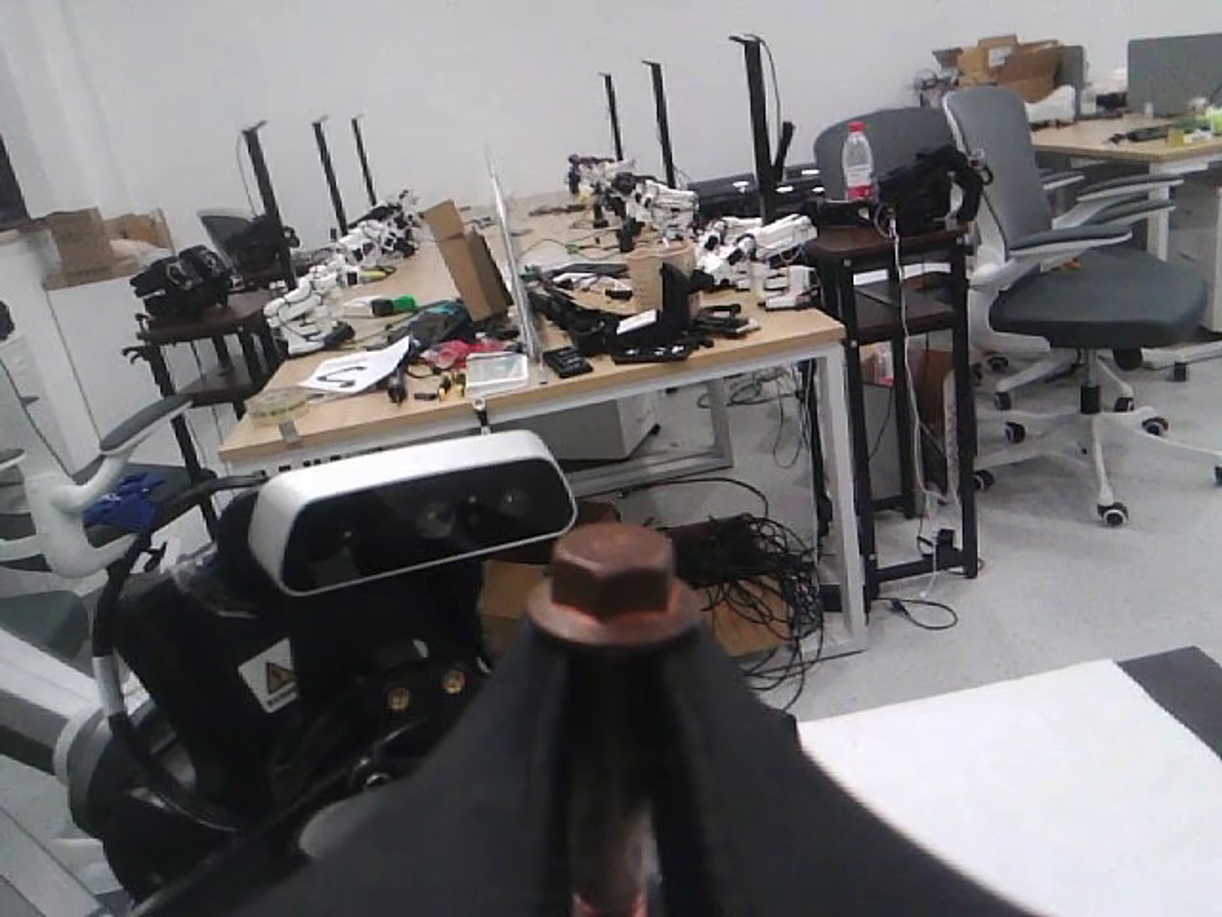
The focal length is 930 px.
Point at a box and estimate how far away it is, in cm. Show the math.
Position in the image: (472, 268)
Edges: (440, 205), (495, 314)
Span in pixels = √((495 - 440)² + (314 - 205)²) = 122 px
Real span ≈ 27.6 cm
Depth = focal length × real span / span in pixels = 930 × 27.6 / 122 = 210.4 cm
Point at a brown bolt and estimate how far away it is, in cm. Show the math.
Position in the image: (613, 593)
Edges: (613, 524), (613, 644)
Span in pixels = 644 - 524 = 120 px
Real span ≈ 1.3 cm
Depth = focal length × real span / span in pixels = 930 × 1.3 / 120 = 10.1 cm
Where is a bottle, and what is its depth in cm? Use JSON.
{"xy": [854, 157], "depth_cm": 218.2}
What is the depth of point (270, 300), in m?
2.506
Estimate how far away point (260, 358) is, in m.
2.466
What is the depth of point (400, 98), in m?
3.974
